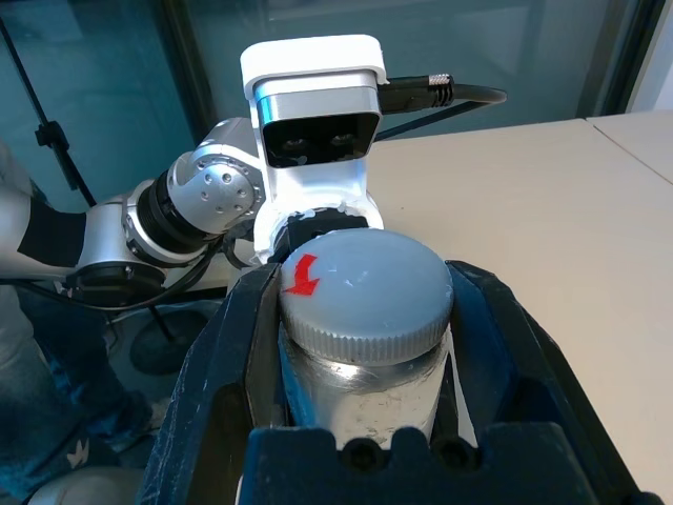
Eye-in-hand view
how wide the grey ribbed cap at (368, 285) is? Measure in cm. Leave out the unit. 4.8
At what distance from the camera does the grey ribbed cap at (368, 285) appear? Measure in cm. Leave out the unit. 11.8
